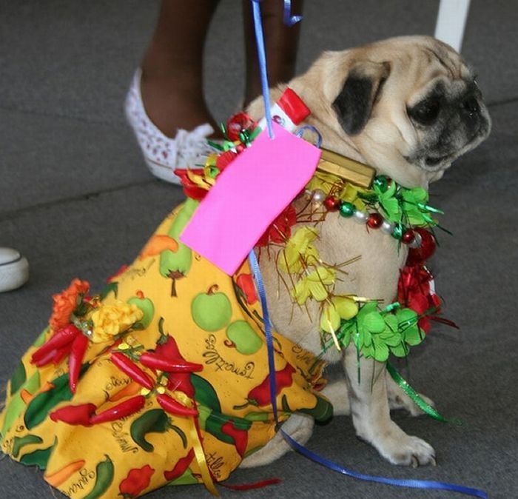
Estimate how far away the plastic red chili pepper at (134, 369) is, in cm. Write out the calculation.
Edges: (111, 353), (153, 388)
True size ≈ 5.0 cm
Size in pixels = √((153 − 111)² + (388 − 353)²) = 55 px
Focal length ≈ 1760 px
Depth = focal length × true size ÷ size in pixels = 1760 × 5.0 ÷ 55 = 160.0 cm
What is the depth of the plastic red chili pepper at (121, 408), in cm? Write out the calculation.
Edges: (91, 424), (145, 399)
True size ≈ 5.5 cm
Size in pixels = √((145 − 91)² + (424 − 399)²) = 60 px
Depth = focal length × true size ÷ size in pixels = 1760 × 5.5 ÷ 60 = 161.3 cm
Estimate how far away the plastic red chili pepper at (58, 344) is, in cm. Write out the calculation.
Edges: (35, 364), (75, 326)
True size ≈ 5.2 cm
Size in pixels = √((75 − 35)² + (364 − 326)²) = 55 px
Depth = focal length × true size ÷ size in pixels = 1760 × 5.2 ÷ 55 = 166.4 cm
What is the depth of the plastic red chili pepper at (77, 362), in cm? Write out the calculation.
Edges: (86, 336), (71, 391)
True size ≈ 5.3 cm
Size in pixels = √((86 − 71)² + (391 − 336)²) = 57 px
Depth = focal length × true size ÷ size in pixels = 1760 × 5.3 ÷ 57 = 163.6 cm
